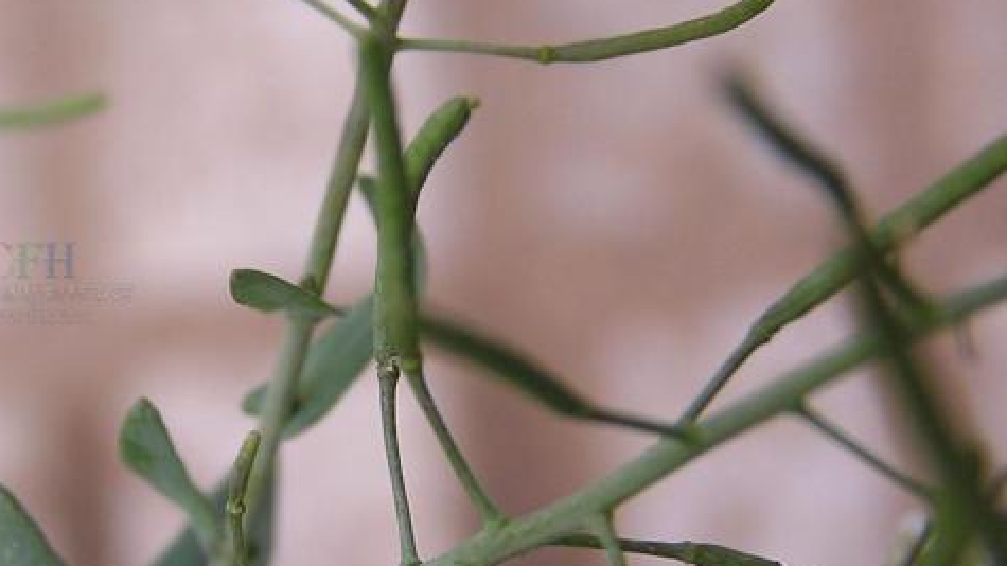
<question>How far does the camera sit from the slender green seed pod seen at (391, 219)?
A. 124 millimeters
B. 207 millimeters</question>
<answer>A</answer>
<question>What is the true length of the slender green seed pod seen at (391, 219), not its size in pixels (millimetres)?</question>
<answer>17 millimeters</answer>
